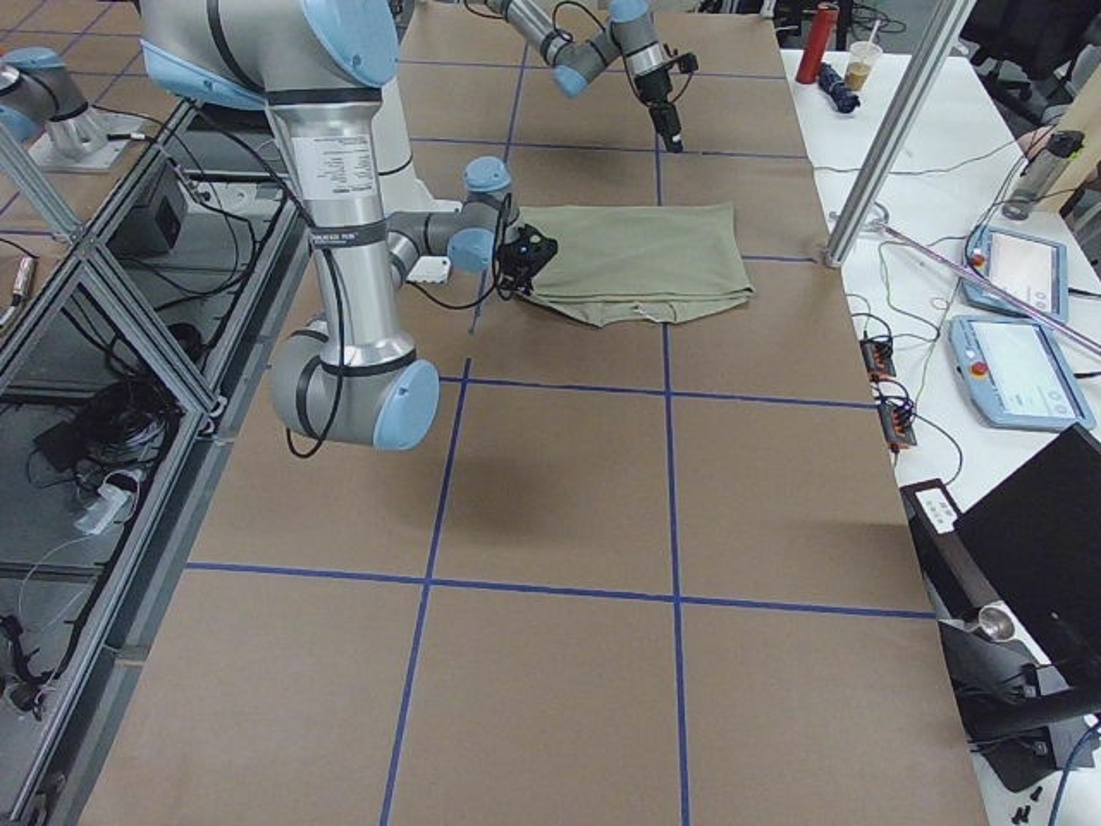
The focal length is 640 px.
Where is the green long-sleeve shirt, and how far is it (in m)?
(609, 264), 1.430 m
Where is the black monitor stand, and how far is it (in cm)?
(1021, 716), 90.0 cm
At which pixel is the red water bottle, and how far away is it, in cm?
(823, 28), 194.2 cm
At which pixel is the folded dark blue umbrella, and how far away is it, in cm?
(843, 98), 197.3 cm
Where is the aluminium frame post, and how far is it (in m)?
(947, 28), 1.016 m
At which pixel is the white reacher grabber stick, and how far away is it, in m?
(876, 224), 1.674 m
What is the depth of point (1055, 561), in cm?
84.9
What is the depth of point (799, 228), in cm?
151.8
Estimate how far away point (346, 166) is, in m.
0.67
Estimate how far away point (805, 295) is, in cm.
139.2
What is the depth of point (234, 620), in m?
0.98
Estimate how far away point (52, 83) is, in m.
1.55
